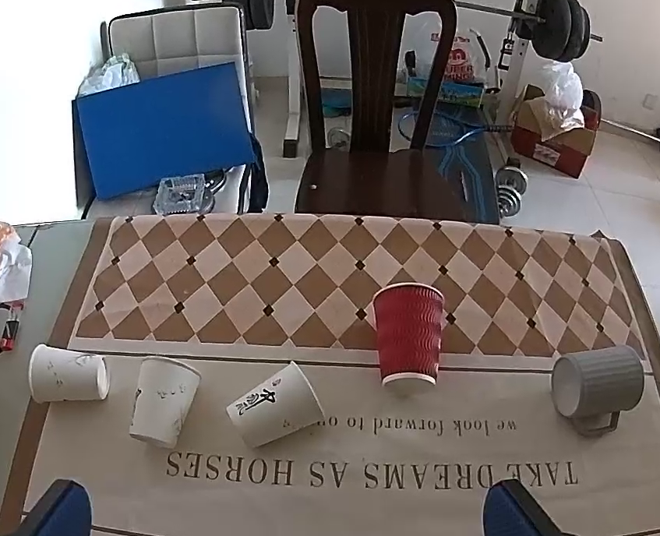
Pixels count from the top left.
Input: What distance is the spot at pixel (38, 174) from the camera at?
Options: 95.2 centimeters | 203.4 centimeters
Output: 95.2 centimeters
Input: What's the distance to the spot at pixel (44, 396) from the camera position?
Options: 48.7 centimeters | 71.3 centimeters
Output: 48.7 centimeters
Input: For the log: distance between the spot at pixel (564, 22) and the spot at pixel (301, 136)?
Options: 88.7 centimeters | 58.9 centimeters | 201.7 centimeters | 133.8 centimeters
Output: 133.8 centimeters
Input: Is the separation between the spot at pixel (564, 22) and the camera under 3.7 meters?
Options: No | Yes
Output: Yes
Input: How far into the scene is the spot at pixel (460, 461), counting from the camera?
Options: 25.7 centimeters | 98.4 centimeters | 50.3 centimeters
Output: 50.3 centimeters
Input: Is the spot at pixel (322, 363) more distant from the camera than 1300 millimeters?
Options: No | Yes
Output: No
